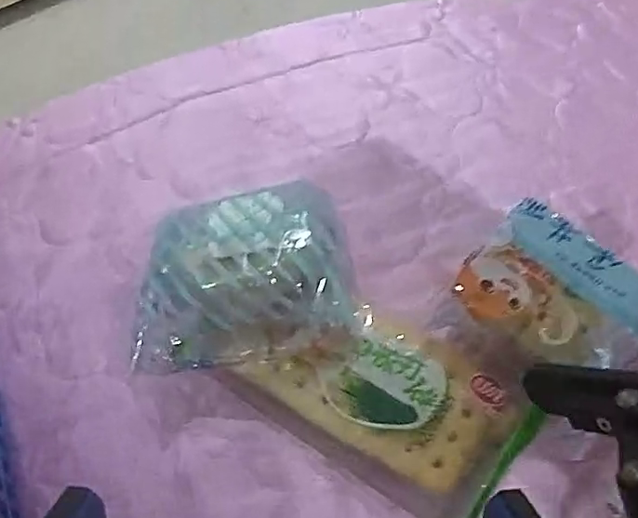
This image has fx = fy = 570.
the point at x=311, y=464 or the point at x=502, y=91 nearer to camera

point at x=311, y=464

Could you estimate how far the point at x=634, y=401 is from the camera? [cm]

12.9

ok so the point at x=13, y=55 and the point at x=342, y=236, which one is further away from the camera in this shot

point at x=13, y=55

